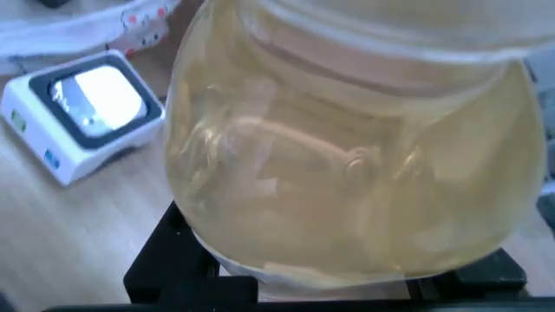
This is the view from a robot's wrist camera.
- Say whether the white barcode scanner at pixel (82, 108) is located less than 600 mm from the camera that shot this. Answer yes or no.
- yes
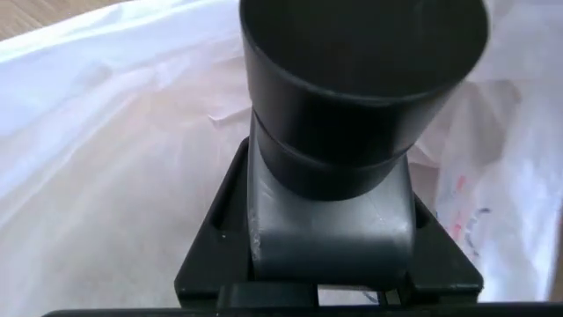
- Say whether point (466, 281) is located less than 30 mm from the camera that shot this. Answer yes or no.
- no
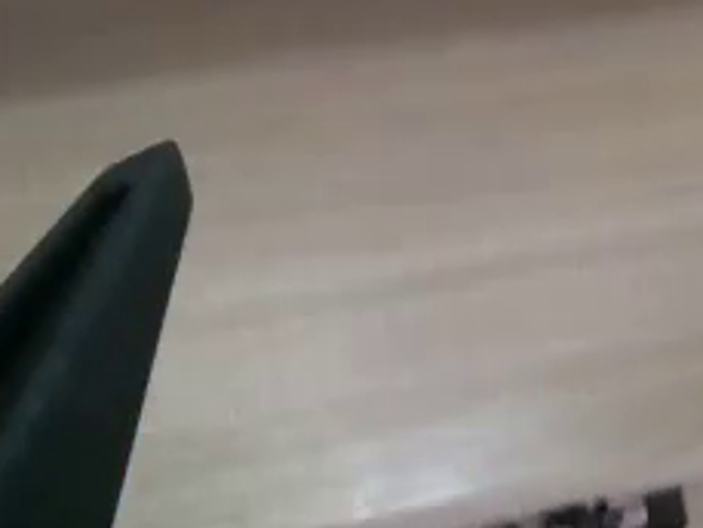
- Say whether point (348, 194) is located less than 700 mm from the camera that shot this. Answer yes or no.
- yes
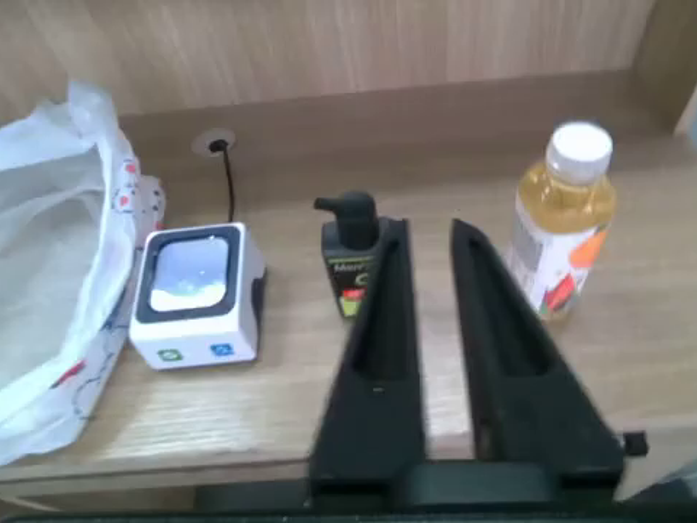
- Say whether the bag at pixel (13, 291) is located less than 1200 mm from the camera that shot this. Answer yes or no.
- yes
